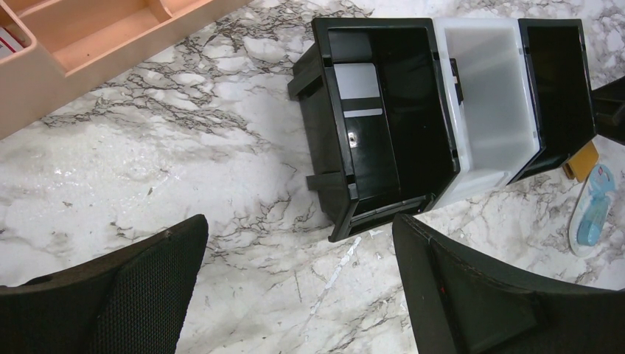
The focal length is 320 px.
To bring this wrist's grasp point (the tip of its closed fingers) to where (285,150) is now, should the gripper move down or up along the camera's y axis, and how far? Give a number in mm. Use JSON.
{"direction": "up", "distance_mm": 48}

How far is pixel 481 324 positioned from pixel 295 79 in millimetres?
257

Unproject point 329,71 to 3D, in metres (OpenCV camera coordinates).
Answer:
(0.010, -0.083, 0.240)

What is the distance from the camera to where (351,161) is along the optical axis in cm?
24.4

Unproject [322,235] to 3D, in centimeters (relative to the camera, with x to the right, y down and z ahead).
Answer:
(0.7, 5.4, 31.8)

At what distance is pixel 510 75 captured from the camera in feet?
1.12

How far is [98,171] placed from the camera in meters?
0.24

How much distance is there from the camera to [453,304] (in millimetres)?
87

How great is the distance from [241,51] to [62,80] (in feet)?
0.46

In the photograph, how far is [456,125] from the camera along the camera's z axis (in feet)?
0.94

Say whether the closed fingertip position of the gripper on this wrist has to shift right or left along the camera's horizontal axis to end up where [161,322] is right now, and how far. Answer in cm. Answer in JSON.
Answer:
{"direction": "left", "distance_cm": 4.3}

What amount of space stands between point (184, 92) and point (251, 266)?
16.3cm

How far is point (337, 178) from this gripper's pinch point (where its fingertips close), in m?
0.11

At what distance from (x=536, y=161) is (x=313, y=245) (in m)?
0.30

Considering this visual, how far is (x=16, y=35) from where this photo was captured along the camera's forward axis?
0.20 meters

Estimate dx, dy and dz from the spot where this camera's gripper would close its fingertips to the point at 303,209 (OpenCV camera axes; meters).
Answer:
(-0.004, 0.009, 0.162)

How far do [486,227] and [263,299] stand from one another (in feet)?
0.99

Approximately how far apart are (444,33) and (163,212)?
293 millimetres

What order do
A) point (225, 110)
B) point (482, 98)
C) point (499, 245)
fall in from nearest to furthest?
point (225, 110) → point (482, 98) → point (499, 245)

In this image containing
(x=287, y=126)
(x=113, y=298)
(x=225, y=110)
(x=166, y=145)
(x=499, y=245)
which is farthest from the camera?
(x=499, y=245)

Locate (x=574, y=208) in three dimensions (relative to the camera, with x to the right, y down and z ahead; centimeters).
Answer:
(40.7, 4.3, 49.6)

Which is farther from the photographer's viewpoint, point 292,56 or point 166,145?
point 292,56

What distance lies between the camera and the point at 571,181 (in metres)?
0.49

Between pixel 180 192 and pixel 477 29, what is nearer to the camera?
pixel 180 192

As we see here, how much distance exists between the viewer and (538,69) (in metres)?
0.42

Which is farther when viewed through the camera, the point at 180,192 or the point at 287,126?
the point at 287,126

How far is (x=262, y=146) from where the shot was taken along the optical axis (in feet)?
0.97
